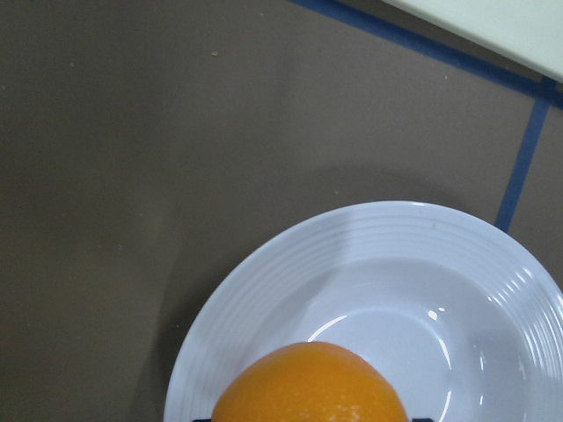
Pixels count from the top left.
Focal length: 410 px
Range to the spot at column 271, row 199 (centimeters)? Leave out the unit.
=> 22.7
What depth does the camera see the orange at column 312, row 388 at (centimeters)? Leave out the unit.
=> 13.0
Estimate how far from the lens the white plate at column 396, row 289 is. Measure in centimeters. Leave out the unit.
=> 22.0
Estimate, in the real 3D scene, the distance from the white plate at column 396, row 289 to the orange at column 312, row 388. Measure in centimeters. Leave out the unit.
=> 10.5
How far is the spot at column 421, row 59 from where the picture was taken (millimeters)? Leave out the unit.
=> 233
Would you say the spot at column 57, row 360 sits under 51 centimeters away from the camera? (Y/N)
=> Y
